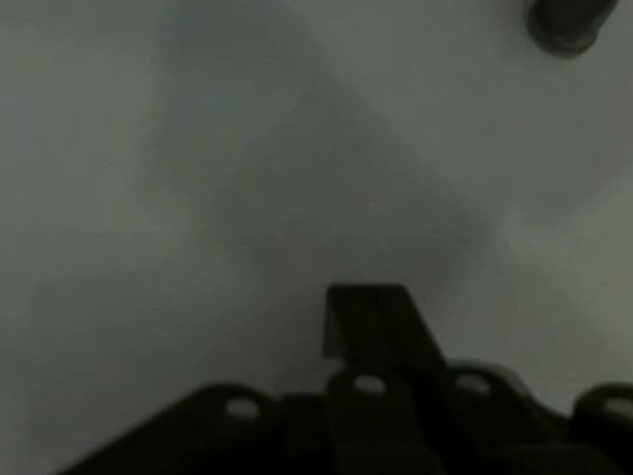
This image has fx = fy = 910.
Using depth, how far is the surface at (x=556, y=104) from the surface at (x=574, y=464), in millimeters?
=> 97 millimeters
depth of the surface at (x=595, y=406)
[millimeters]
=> 127 millimeters
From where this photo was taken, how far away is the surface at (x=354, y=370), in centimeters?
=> 13.5 centimeters
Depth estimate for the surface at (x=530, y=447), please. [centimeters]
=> 10.9 centimeters
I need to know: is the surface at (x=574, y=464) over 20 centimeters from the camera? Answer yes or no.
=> no
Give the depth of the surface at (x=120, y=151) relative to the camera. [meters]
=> 0.176 meters
